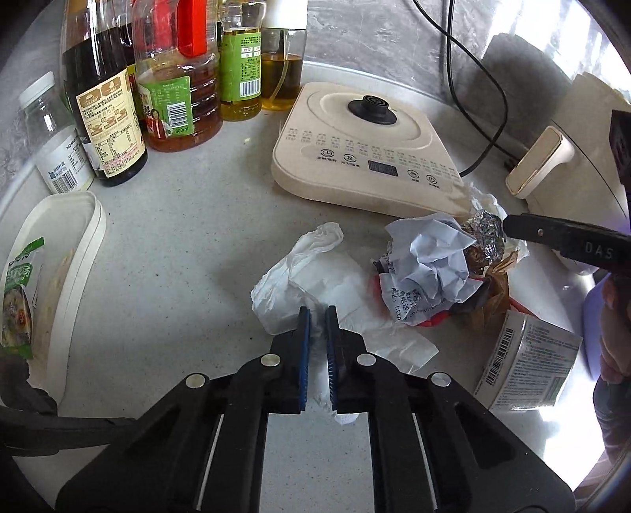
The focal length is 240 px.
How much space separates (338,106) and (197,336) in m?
0.251

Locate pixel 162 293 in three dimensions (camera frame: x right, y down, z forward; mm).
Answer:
(-93, 25, 126)

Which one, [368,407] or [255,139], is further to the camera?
[255,139]

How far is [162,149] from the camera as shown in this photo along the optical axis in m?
0.190

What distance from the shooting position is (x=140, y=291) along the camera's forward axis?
0.123 m

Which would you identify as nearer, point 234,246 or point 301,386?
point 301,386

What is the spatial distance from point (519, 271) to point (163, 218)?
1.078 feet

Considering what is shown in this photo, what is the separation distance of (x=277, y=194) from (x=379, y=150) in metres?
0.096

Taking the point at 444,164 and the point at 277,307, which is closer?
the point at 277,307

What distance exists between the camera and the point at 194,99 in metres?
0.163

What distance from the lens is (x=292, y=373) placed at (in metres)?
0.072

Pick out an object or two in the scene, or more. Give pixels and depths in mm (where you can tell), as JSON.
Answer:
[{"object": "flat white tissue", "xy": [315, 276], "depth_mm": 127}, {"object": "small carton", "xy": [529, 358]}, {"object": "foil ball", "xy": [486, 237], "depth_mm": 147}, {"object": "crumpled printed paper", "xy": [425, 256], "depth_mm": 107}, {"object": "induction cooker", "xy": [363, 146], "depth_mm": 191}, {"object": "green packet", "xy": [21, 289]}]

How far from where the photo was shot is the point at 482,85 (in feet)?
0.770

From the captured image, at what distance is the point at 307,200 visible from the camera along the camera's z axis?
0.182m

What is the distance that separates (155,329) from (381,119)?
270 mm

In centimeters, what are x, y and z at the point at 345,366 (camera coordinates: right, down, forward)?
(1.0, 3.9, 7.7)

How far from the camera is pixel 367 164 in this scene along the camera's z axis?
17.6cm

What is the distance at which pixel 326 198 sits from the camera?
16.2 cm
